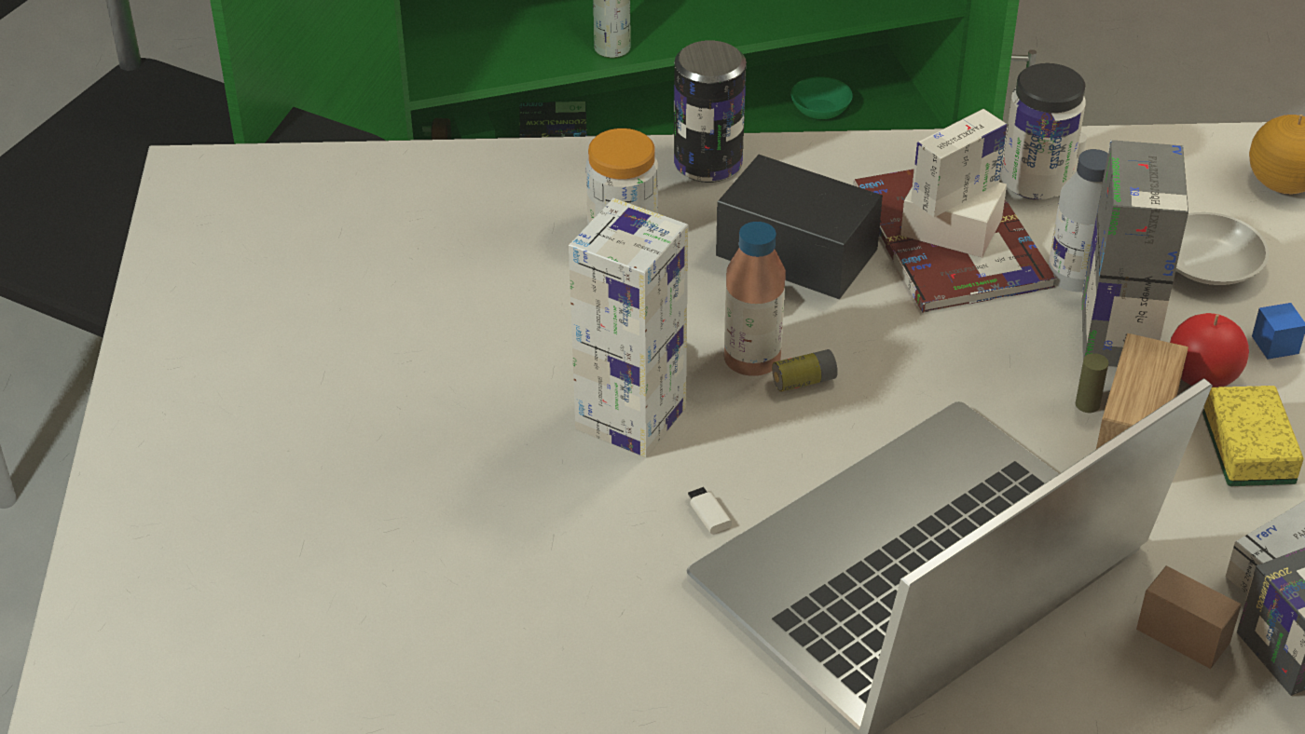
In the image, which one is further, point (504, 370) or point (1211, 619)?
point (504, 370)

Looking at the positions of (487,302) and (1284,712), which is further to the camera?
(487,302)

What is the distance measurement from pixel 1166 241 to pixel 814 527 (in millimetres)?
373

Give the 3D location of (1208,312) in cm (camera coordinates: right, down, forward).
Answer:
(49.2, -4.8, 183.2)

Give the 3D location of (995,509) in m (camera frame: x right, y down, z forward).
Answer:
(0.272, 0.113, 1.638)

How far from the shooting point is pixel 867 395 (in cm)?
175.4

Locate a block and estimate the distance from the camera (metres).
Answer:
(1279, 331), 1.765 metres

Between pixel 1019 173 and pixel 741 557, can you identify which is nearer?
pixel 741 557

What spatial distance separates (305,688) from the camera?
1525mm

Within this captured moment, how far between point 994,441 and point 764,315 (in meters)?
0.215

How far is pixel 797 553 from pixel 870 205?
381 millimetres

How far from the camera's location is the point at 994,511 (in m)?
1.637

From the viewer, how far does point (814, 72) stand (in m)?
3.414

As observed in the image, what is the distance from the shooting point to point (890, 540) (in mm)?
1616

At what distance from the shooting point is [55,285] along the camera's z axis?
2.335 meters

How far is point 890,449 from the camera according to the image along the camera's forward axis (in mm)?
1690

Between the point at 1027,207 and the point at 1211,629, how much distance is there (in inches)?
21.72

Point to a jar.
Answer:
(621, 170)

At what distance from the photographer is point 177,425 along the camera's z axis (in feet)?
5.673
